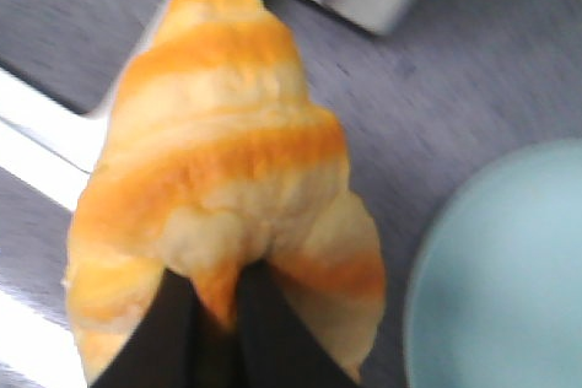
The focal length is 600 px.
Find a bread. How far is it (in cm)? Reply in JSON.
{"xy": [221, 174], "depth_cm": 11.8}
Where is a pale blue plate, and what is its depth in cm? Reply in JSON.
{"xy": [507, 310], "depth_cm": 30.7}
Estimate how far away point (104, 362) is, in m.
0.122
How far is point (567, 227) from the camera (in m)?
0.317
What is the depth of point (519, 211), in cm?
31.8
